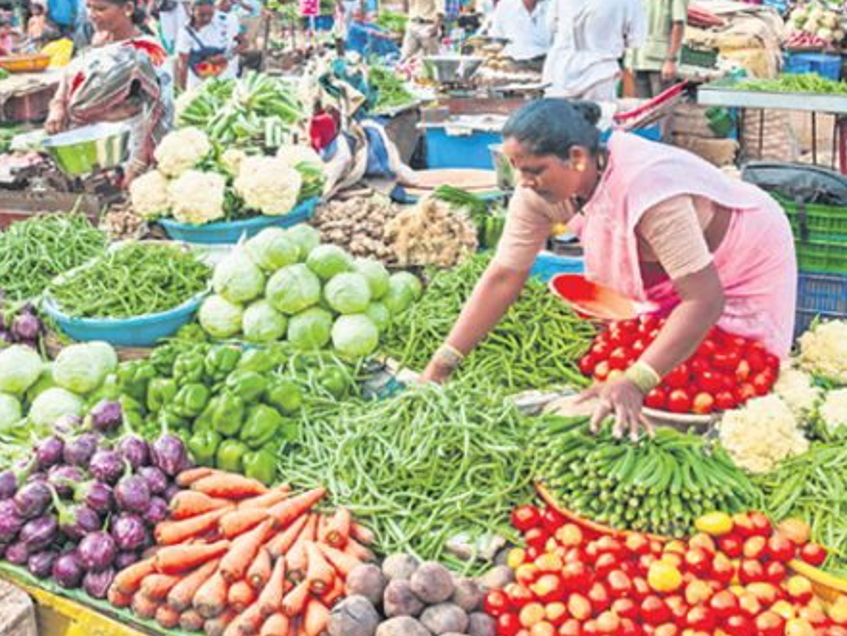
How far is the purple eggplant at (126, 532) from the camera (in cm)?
294.7
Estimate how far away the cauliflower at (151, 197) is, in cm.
509.0
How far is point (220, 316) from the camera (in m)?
4.160
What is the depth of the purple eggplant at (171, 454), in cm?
315.4
